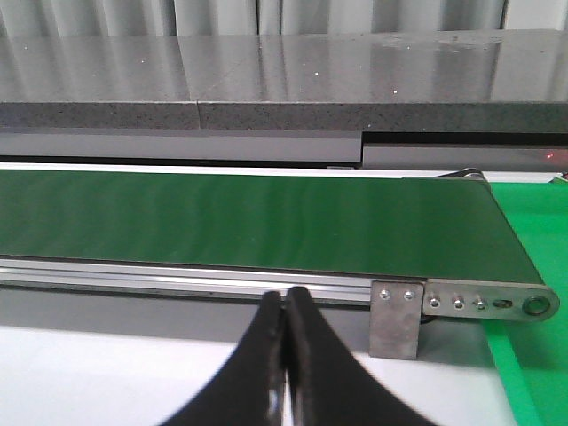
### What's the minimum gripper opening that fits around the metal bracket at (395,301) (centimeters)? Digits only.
3.3

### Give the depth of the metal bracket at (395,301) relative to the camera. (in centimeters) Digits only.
29.0

